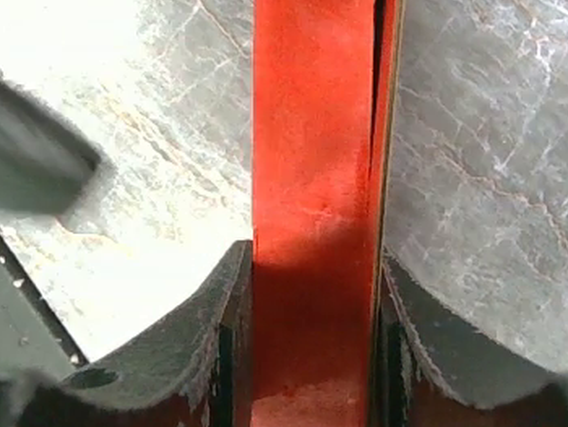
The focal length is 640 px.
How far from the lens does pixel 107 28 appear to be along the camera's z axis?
19.7cm

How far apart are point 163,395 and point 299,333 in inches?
2.60

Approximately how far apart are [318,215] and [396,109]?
0.278 ft

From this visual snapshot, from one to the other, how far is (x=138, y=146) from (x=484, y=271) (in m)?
0.119

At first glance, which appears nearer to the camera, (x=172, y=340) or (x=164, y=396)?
(x=164, y=396)

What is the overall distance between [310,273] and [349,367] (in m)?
0.021

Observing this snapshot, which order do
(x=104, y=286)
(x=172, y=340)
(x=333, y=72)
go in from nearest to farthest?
1. (x=172, y=340)
2. (x=333, y=72)
3. (x=104, y=286)

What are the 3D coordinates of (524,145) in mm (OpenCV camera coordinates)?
(76, -21, 195)

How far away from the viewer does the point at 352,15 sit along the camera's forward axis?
112mm

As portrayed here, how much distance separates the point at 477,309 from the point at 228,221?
0.088 meters

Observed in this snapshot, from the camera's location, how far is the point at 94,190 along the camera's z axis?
210mm

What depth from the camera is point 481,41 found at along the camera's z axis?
0.618ft

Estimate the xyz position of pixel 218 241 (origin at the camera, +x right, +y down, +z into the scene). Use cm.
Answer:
(-2.1, 0.9, 21.1)

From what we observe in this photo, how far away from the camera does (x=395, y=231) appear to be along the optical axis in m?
0.205

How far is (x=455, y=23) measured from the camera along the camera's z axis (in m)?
0.188

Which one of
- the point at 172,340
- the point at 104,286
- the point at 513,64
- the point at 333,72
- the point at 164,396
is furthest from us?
the point at 104,286

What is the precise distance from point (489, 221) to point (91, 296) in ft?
0.441

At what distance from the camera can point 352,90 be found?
11.6 cm

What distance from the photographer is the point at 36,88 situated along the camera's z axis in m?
0.204

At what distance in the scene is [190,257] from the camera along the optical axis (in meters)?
0.213

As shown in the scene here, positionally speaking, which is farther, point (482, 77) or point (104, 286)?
point (104, 286)

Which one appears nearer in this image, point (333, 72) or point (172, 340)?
point (172, 340)

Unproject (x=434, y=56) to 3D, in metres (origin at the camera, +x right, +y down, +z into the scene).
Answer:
(0.046, -0.048, 0.191)
